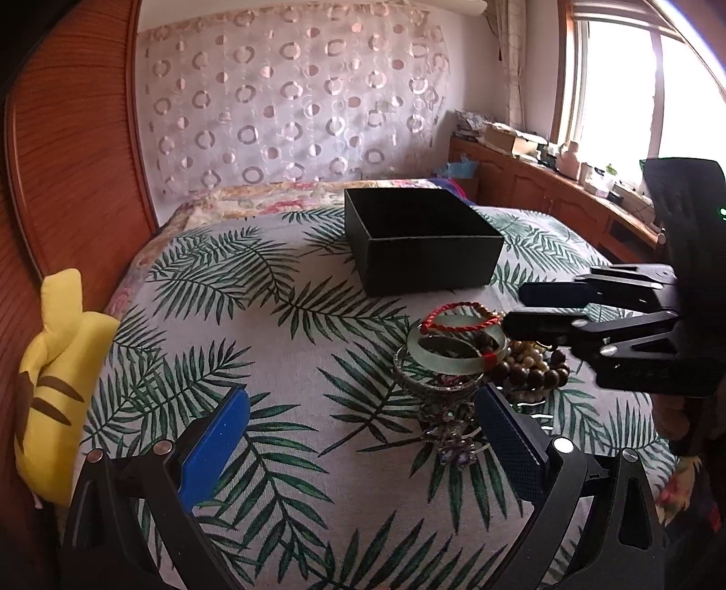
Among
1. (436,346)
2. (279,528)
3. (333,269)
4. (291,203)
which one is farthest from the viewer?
(291,203)

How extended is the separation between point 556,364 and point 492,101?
8.224 ft

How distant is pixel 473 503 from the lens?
118 mm

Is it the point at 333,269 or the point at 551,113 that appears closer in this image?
the point at 333,269

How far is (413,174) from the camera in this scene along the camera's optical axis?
2087 mm

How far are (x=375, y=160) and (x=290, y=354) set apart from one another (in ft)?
7.021

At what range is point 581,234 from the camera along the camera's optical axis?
42.16 inches

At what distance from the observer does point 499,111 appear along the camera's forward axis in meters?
1.637

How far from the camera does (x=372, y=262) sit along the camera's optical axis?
21.3 cm

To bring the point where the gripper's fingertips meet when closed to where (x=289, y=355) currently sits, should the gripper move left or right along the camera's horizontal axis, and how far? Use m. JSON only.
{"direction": "left", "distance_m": 0.052}

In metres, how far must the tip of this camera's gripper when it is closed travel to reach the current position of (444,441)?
0.060

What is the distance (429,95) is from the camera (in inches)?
65.10

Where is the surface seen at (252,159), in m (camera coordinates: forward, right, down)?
(1.725, -0.809, -1.098)

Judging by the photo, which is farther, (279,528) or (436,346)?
(436,346)

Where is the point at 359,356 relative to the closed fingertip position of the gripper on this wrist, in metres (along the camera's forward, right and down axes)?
(0.064, -0.002, -0.001)

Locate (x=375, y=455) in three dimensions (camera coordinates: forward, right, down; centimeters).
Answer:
(14.2, 0.7, 8.2)

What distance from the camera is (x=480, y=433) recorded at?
0.494 ft

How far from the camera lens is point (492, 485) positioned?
0.408 feet

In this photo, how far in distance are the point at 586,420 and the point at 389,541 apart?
0.166m

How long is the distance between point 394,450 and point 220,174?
2193 millimetres

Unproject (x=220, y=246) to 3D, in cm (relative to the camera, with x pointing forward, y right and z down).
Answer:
(30.6, -17.4, -7.7)

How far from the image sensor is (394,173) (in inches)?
80.77

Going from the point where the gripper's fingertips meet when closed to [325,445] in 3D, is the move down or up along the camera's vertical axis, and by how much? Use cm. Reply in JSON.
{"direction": "down", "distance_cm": 4.3}

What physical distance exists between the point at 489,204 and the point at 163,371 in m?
2.037

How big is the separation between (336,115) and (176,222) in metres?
1.393

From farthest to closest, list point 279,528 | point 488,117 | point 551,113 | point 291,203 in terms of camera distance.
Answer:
point 488,117, point 551,113, point 291,203, point 279,528

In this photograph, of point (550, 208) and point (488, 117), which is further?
point (488, 117)
